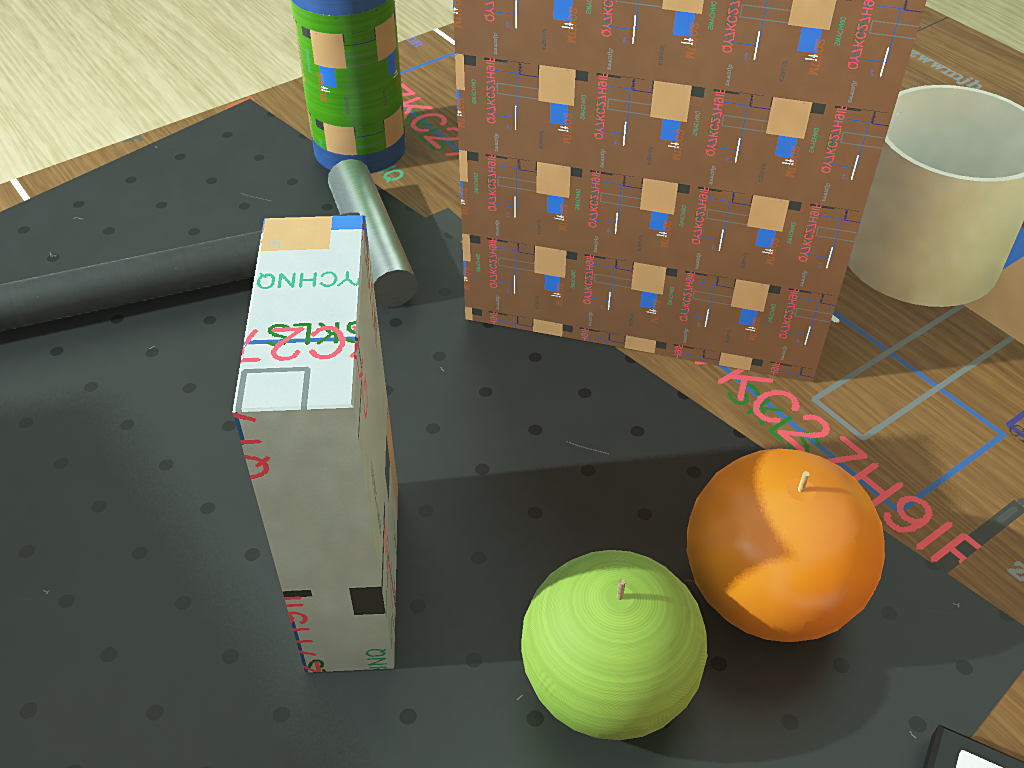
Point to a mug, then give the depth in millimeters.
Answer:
[937, 212], 568 millimeters

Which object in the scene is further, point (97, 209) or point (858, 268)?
point (97, 209)

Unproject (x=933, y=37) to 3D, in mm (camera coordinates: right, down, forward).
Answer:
(320, -263, 819)

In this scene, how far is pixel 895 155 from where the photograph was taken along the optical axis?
568 mm

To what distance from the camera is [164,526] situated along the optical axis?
1.658ft

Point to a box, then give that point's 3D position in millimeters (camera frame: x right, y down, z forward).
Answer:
(322, 439), at (-61, 18, 346)

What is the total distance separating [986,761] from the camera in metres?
0.41

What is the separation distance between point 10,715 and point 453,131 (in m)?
0.45

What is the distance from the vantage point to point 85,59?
8.014ft

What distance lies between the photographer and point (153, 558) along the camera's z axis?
0.49m

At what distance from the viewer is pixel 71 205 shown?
0.67 m

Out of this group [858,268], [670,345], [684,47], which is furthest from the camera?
[858,268]

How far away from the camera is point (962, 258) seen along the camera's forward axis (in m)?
0.59

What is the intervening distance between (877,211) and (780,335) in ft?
0.34

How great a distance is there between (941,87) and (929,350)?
5.99 inches

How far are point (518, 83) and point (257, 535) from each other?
0.787 feet

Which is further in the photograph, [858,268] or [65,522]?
[858,268]

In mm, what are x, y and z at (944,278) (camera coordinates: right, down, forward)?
(239, -58, 597)

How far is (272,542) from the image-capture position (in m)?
0.39
